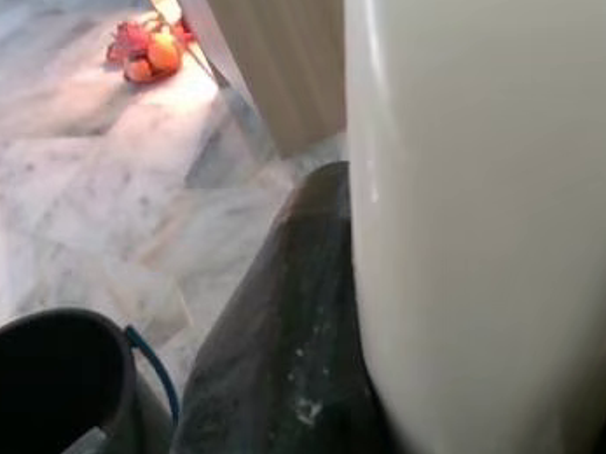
depth of the surface at <460, 81> (centimeters)	6.4
the surface at <502, 42> depth value (centimeters)	6.1
which nearer the surface at <582, 56> or the surface at <306, 63>	surface at <582, 56>
the surface at <95, 330> camera depth (centimeters)	84.9
the surface at <538, 245> z distance from camera (centimeters)	7.1
